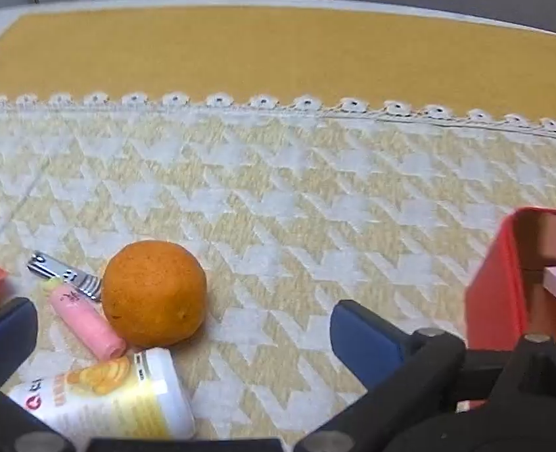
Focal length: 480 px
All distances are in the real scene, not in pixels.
(1) What's the length of the vector from the spot at pixel (300, 235) to the spot at pixel (163, 170)?
Solution: 11 cm
(2) the depth at the spot at pixel (163, 170)?
Solution: 33 cm
(3) quick check: the spot at pixel (28, 13) or the spot at pixel (455, 154) closer to cam?
Solution: the spot at pixel (455, 154)
(4) Work out how far the spot at pixel (300, 235) is from the camera's viewpoint.
Solution: 30 cm
(5) Which of the spot at pixel (231, 287) or the spot at pixel (254, 13) is the shorter distance from the camera?
Solution: the spot at pixel (231, 287)
